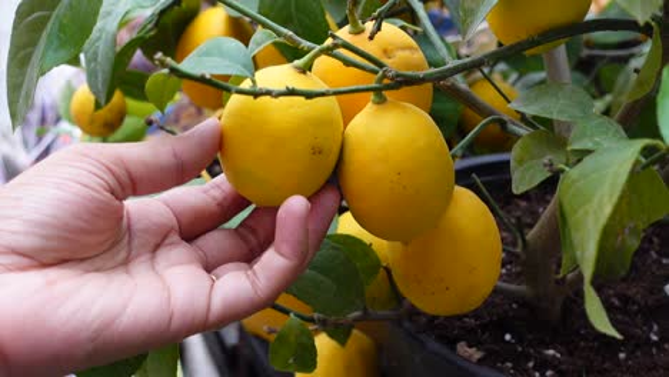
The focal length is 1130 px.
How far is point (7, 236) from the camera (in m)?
0.658
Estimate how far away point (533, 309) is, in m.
0.798
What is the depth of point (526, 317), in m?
0.811
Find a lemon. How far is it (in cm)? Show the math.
Pixel: (280, 139)
Endpoints: (255, 203), (308, 72)
Apparent span = sqrt((308 - 255)^2 + (203 - 72)^2) = 141 px
True span: about 7.3 cm
Distance from the camera = focal length * true span / apparent span = 1130 * 7.3 / 141 = 58.5 cm
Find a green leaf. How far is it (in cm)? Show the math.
Pixel: (595, 209)
Endpoints: (592, 323), (605, 147)
Apparent span = sqrt((605 - 592)^2 + (323 - 147)^2) = 176 px
True span: about 7.5 cm
Distance from the camera = focal length * true span / apparent span = 1130 * 7.5 / 176 = 48.2 cm
